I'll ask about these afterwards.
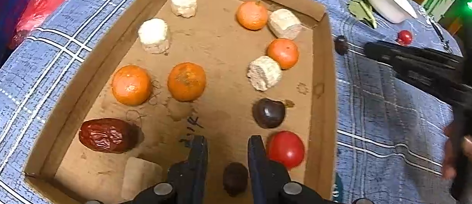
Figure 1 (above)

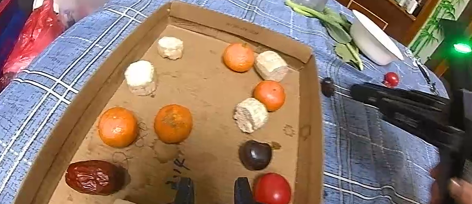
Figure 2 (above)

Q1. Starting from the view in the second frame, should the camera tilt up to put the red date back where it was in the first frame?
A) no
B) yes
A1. A) no

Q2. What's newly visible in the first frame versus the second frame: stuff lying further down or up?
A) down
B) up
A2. A) down

